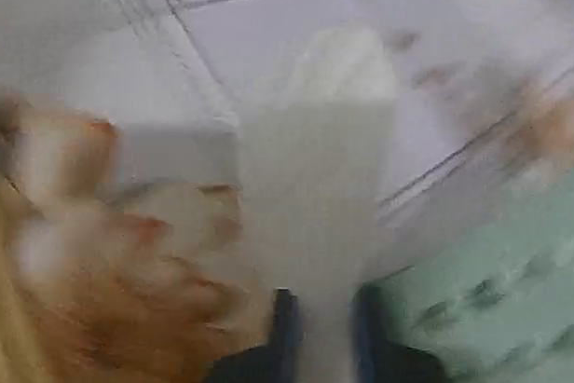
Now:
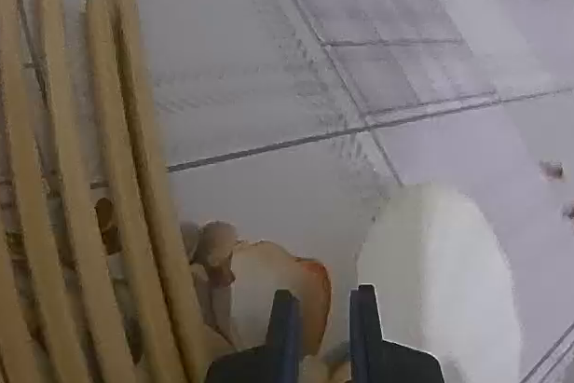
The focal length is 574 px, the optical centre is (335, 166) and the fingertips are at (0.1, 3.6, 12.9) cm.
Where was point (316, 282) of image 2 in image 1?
[105, 142]
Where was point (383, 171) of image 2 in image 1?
[185, 46]
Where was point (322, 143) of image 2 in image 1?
[120, 29]
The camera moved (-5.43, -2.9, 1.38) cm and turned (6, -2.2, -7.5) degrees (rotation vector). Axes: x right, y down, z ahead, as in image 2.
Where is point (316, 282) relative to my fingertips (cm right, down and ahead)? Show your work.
In image 1: (105, 142)
Lens distortion: too large to triangulate
Depth by eye: about 14.0 cm
Right of the camera = (x - centre x) * depth / focal length = (316 - 335) * 14.0 / 574 = -0.5 cm
Down from the camera = (y - centre y) * depth / focal length = (282 - 166) * 14.0 / 574 = 2.8 cm
From the fingertips = (right, down, depth) - fingertips = (-0.5, 2.8, 14.0) - (0.1, 3.6, 12.9) = (-0.6, -0.8, 1.1) cm
Between the fingers? maybe
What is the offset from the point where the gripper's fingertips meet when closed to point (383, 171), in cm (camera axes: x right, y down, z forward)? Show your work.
In image 1: (185, 46)
Lens distortion: small
Without the rotation = (185, 46) rotated by (-6, 2.2, 7.5) degrees = (223, 92)
Parallax in x = 223 - 383 = -160 px
Pixels from centre = 223 - 335 = -112 px
Depth = (focal length * move right - pixels from centre * move ahead) / parallax = (574 * (-5.43) - (-112) * 1.38) / (-160) = (-3116.82 - (-154.56)) / (-160) = -2962.26 / (-160) = 18.5 cm
Right of the camera = (x - centre x) * depth / focal length = (383 - 335) * 18.5 / 574 = 1.5 cm
Down from the camera = (y - centre y) * depth / focal length = (171 - 166) * 18.5 / 574 = 0.2 cm
From the fingertips = (right, down, depth) - fingertips = (1.5, 0.2, 18.5) - (0.1, 3.6, 12.9) = (1.4, -3.4, 5.6) cm
Between the fingers? no
